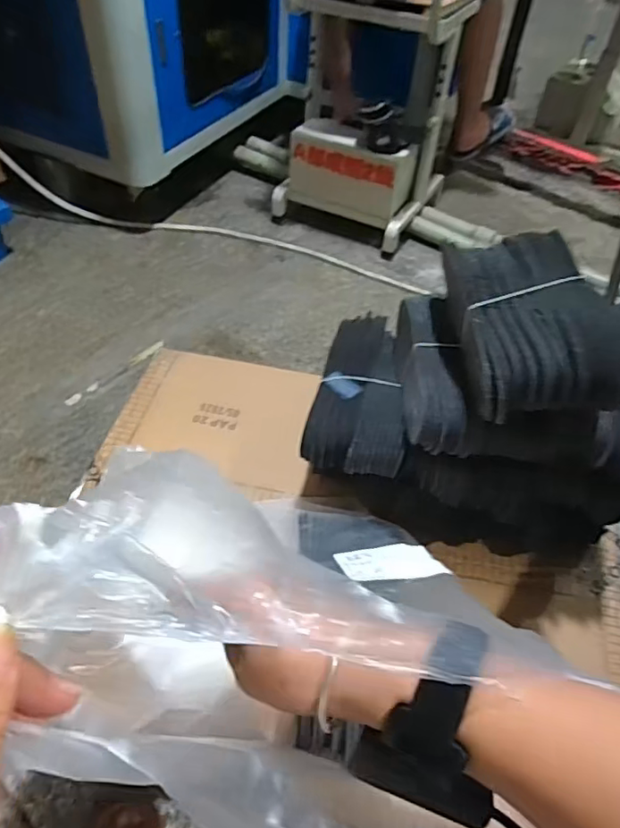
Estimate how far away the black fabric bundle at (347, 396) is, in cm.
57.6
